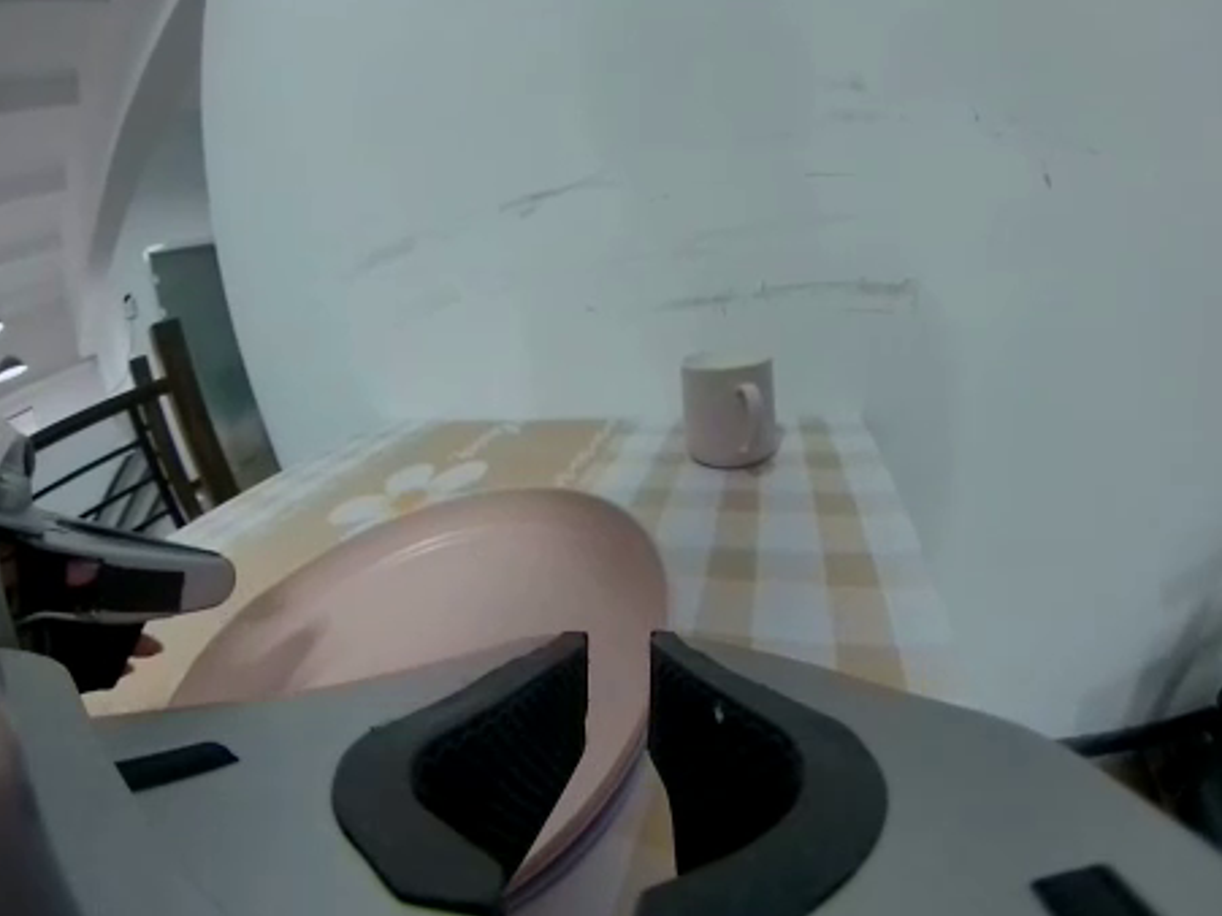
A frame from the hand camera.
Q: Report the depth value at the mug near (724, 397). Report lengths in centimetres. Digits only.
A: 32.9
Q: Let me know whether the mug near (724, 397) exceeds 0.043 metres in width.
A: yes
